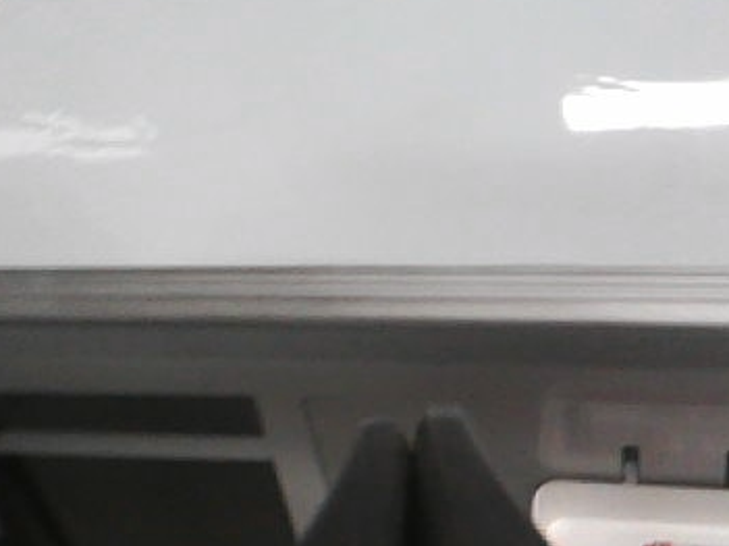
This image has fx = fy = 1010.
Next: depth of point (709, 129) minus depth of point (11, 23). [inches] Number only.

-2.3

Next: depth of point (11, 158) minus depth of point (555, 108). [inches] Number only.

2.2

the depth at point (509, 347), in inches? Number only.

12.9

